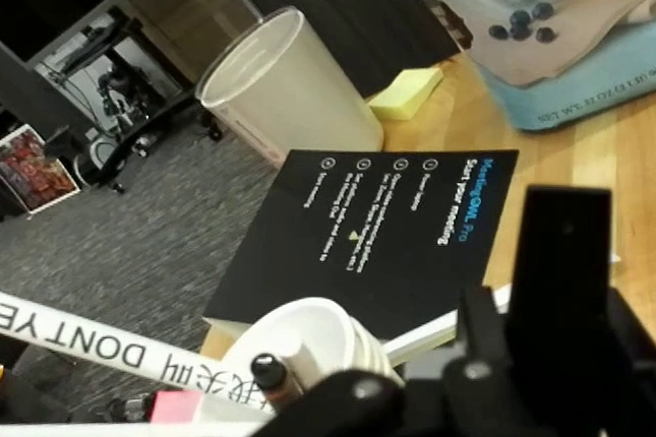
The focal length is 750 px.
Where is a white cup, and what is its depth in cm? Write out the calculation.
Position in the image: (275, 89)
Edges: (244, 138), (341, 70)
Size in pixels = √((341 − 244)² + (138 − 70)²) = 118 px
Real size ≈ 9.0 cm
Distance = focal length × real size ÷ size in pixels = 750 × 9.0 ÷ 118 = 57.2 cm
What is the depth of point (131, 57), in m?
5.48
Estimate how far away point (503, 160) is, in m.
0.49
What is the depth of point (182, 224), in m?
3.95
